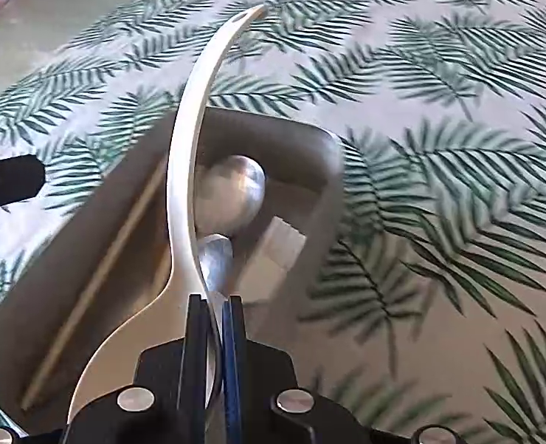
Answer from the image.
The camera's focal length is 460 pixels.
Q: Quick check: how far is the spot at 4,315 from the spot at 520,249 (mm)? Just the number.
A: 287
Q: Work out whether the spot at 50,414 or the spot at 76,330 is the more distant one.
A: spot at 76,330
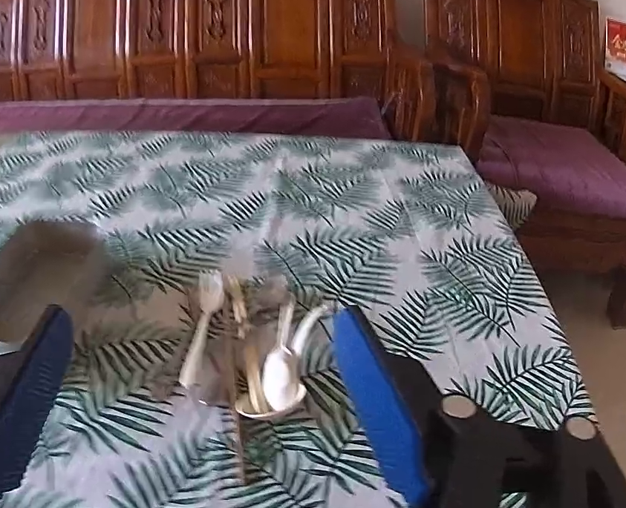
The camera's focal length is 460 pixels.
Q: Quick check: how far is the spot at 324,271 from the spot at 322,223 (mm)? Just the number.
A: 104
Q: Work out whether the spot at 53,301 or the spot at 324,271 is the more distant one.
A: spot at 324,271
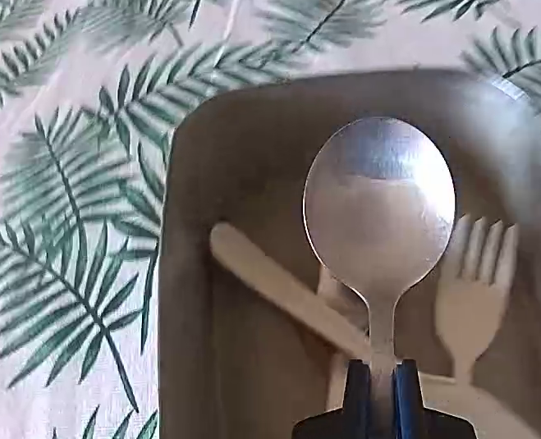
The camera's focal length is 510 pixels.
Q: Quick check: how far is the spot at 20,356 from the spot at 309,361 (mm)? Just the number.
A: 120
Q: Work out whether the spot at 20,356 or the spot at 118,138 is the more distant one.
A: spot at 118,138
